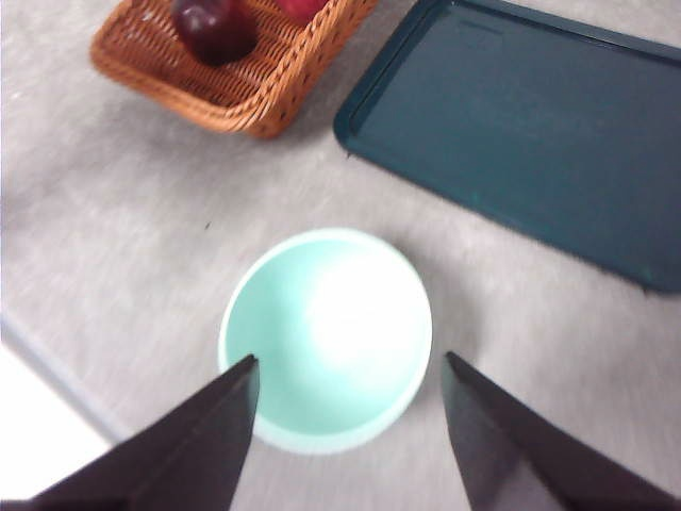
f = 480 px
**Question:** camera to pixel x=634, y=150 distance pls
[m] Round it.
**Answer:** About 0.30m from the camera.

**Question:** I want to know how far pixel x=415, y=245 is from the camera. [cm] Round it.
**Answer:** Estimated at 32cm.

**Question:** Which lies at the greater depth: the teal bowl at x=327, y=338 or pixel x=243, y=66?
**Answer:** The farther one is pixel x=243, y=66.

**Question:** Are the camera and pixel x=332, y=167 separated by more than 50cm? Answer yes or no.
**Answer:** no

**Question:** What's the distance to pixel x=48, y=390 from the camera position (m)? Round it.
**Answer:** Depth: 0.36m.

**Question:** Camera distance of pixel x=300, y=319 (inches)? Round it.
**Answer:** Depth: 13in.

